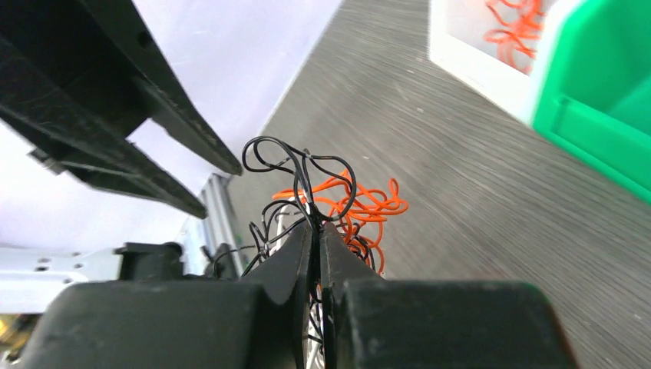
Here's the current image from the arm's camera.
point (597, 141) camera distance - 16.7 cm.
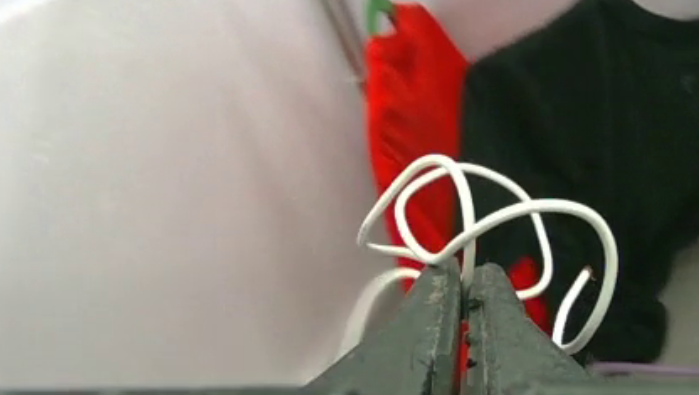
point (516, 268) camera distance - 72.9 cm.
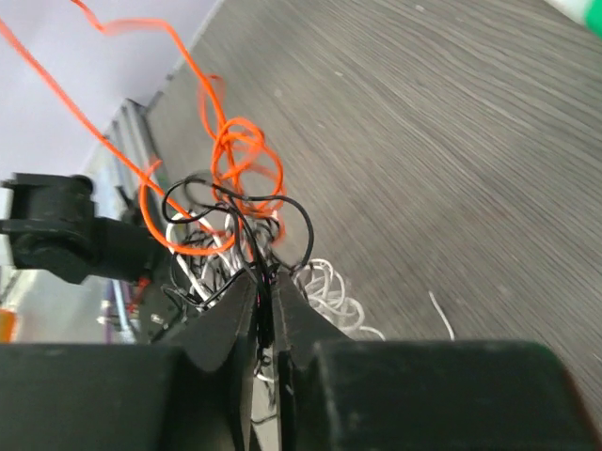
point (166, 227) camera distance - 44.3 cm.
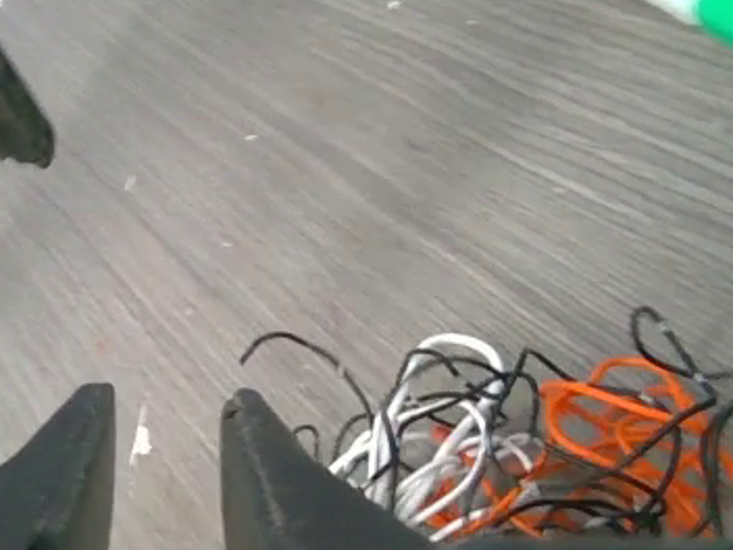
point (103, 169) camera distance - 41.0 cm.
